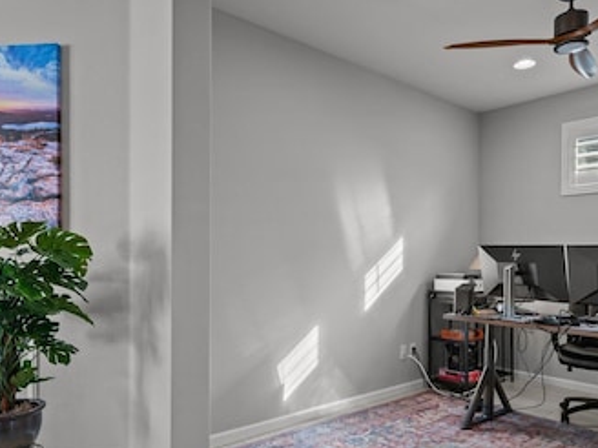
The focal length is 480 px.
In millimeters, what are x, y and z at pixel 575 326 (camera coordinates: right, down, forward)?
(1756, 661, 3006)

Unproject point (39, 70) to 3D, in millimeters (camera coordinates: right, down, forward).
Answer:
(-1453, -854, 2791)

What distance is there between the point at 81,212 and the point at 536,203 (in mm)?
4087

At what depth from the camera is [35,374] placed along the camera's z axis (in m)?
2.42

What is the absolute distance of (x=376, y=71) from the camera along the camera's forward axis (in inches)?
165

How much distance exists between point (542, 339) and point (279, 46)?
11.7 ft

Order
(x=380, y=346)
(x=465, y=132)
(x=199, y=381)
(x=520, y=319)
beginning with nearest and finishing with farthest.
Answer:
(x=199, y=381), (x=520, y=319), (x=380, y=346), (x=465, y=132)

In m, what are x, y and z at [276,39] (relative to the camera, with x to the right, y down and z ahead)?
(-0.16, -1.30, 3.51)

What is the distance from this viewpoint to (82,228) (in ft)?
9.09

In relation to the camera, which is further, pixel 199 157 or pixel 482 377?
pixel 482 377

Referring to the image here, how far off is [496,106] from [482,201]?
3.23 feet

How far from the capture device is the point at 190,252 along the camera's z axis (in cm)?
238

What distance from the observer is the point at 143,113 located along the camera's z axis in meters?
2.64

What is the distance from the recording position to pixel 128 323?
2.70 metres

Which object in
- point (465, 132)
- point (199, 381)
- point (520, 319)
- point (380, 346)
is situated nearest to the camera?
point (199, 381)

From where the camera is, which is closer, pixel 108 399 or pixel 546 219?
pixel 108 399

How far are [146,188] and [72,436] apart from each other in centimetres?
146

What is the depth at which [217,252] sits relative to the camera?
10.3 feet

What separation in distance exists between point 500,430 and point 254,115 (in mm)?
2786

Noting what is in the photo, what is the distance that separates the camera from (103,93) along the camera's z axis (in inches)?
111

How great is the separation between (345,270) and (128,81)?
2067 millimetres

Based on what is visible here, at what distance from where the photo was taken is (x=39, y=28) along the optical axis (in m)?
2.86

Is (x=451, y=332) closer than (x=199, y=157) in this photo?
No
